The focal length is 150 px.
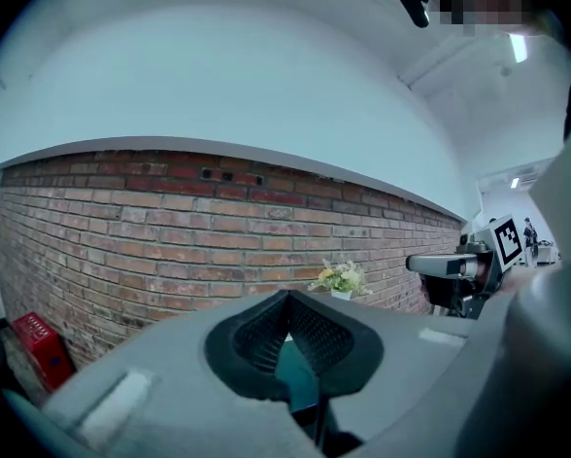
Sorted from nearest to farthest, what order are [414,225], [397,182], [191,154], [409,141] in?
1. [191,154]
2. [397,182]
3. [409,141]
4. [414,225]

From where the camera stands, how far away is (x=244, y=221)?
20.25 inches

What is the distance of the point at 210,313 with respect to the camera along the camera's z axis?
0.069 meters

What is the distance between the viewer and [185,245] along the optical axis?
44.8 cm

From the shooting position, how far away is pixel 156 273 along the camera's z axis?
40.8cm

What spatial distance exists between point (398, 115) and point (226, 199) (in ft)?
3.884

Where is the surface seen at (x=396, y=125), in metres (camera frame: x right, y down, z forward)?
(0.683, -0.618, 0.644)

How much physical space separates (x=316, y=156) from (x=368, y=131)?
364 mm

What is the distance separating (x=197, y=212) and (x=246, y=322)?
0.502 m

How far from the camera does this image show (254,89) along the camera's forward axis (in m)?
0.383

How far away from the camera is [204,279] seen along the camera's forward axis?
1.519ft

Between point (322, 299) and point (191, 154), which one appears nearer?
point (322, 299)

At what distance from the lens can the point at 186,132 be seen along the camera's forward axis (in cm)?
32.3

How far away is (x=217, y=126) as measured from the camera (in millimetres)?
350

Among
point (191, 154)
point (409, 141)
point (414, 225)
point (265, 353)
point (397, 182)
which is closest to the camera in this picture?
point (265, 353)

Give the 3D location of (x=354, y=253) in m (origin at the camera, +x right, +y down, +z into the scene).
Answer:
(0.336, 0.120, 0.671)

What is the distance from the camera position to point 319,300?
0.088 metres

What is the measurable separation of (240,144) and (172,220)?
0.345m

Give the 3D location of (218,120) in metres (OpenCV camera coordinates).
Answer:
(-0.203, -0.324, 0.350)

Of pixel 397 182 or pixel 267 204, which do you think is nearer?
pixel 267 204

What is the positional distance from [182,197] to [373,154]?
79.4cm

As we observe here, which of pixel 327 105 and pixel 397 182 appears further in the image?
pixel 397 182

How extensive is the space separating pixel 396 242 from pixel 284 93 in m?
0.986
